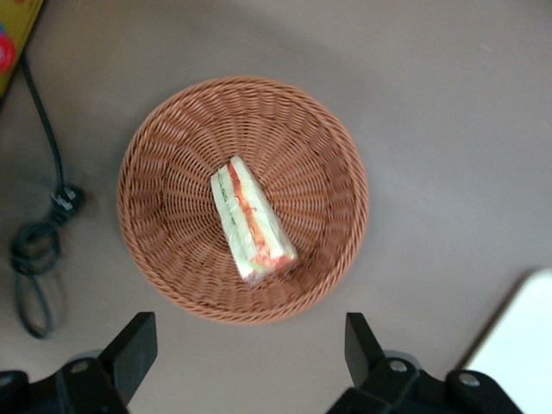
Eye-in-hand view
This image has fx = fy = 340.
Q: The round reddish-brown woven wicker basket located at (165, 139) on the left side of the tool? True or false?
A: True
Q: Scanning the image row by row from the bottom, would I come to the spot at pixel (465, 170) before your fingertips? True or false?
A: False.
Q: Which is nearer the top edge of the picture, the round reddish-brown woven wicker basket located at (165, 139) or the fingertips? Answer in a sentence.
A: The round reddish-brown woven wicker basket located at (165, 139) is nearer the top of the picture than the fingertips.
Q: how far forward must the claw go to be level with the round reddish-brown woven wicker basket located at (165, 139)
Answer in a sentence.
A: The forward offset of the round reddish-brown woven wicker basket located at (165, 139) from the gripper's fingertips along the tool axis is 10 in.
